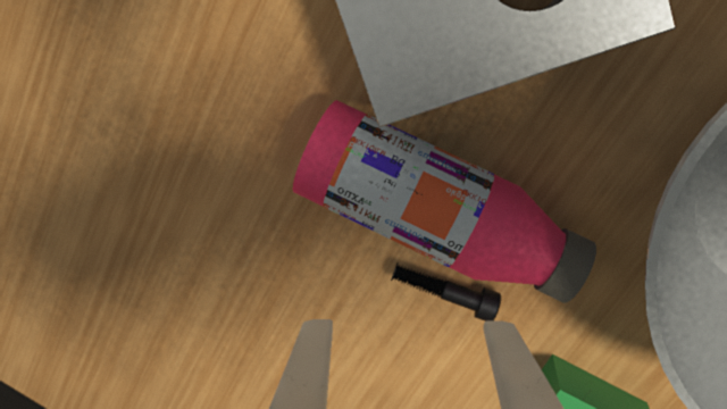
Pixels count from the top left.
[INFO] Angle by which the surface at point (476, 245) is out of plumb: 85°
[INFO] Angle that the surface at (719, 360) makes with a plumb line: 25°
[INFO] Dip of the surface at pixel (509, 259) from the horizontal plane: 22°
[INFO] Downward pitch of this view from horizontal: 70°
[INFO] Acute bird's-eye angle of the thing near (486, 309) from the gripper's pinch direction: 17°
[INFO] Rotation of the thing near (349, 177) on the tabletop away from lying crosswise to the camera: 24°
